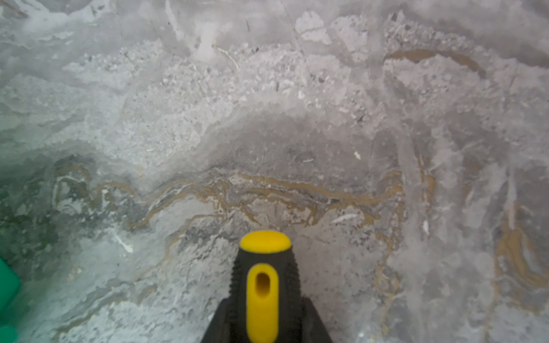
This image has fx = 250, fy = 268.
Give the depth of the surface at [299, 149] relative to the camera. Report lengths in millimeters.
It's 104 millimeters away.
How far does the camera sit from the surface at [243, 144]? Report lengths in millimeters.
Its depth is about 105 millimeters.
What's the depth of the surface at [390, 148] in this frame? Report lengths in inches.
It's about 4.1 inches away.
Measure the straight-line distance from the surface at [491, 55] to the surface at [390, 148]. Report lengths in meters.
Just about 0.054 meters.
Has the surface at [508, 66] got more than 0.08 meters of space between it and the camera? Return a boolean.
True
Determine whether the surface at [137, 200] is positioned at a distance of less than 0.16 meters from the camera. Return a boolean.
True
